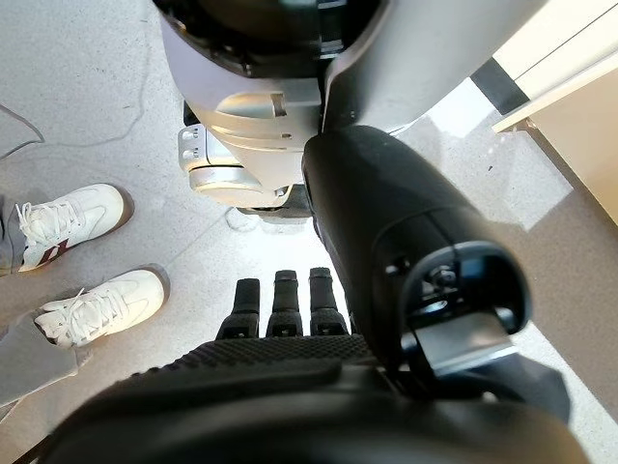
Find the floor. Give the pixel, then the depth in centimetres. <87, 87>, 74.3 cm
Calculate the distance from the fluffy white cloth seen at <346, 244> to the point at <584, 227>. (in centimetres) I can't tell, because I don't see any fluffy white cloth.
